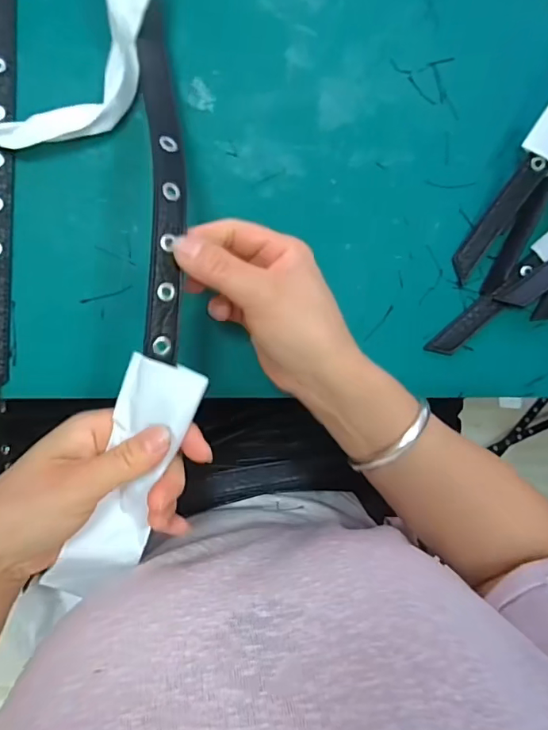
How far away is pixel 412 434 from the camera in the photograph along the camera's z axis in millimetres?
312

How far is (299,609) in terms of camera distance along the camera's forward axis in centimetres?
24.6

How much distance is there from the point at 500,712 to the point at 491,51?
0.41 meters

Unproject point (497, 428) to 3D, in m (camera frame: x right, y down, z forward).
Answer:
(0.505, 0.143, 1.122)

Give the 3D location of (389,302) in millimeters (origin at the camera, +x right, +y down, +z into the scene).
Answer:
(88, -47, 378)

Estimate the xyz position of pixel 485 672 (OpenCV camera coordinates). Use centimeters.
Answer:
(9.2, 13.3, 21.6)

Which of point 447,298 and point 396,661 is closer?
point 396,661

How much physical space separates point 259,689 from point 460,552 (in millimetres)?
174

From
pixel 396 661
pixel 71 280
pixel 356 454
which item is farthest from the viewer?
pixel 71 280

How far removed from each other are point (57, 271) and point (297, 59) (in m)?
0.23

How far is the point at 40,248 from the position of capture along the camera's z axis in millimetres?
350

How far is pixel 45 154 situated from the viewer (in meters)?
0.34

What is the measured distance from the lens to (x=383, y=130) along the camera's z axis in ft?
1.20

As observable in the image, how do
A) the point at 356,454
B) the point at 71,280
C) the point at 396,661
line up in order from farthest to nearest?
the point at 71,280 → the point at 356,454 → the point at 396,661

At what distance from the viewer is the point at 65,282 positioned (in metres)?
0.35

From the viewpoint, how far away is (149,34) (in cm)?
32.0

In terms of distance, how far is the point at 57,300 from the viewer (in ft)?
1.16

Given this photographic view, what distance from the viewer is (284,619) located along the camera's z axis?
242mm

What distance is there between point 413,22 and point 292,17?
0.09 metres

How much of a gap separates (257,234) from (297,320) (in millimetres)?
64

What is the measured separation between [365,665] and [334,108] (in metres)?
0.35
